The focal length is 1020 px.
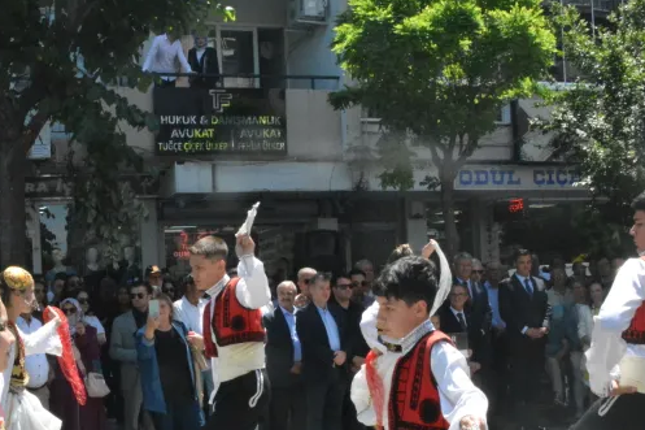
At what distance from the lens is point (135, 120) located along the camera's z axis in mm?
10106

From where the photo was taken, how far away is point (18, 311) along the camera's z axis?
6114 mm

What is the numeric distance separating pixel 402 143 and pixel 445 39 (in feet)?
6.97

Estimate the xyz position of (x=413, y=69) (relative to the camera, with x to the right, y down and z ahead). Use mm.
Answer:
(1120, -1803, 13093)

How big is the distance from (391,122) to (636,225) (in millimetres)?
8944

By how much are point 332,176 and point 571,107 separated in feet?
12.2

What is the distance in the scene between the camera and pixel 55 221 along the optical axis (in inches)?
636

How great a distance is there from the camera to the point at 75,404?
30.9 ft

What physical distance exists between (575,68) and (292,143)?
471 centimetres

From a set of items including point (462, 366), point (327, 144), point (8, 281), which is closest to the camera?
point (462, 366)

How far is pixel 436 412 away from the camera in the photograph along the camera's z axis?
13.2ft

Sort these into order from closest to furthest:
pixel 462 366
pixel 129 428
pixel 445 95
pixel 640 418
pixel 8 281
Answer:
pixel 462 366 → pixel 640 418 → pixel 8 281 → pixel 129 428 → pixel 445 95

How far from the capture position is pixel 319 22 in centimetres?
1758

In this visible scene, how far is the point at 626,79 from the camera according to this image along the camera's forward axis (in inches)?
583

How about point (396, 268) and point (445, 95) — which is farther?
point (445, 95)

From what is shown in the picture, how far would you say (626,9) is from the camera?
16.0 m

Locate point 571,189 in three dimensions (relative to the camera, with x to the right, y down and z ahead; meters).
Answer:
(4.28, -0.43, 18.17)

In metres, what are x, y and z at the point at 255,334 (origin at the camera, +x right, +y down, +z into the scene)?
(-0.44, 0.78, 6.64)

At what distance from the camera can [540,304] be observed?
1214 cm

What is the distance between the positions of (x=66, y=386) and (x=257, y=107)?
753 centimetres

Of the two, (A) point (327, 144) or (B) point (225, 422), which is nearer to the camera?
(B) point (225, 422)

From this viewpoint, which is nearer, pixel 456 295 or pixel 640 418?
pixel 640 418

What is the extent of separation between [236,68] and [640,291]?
14.5 meters
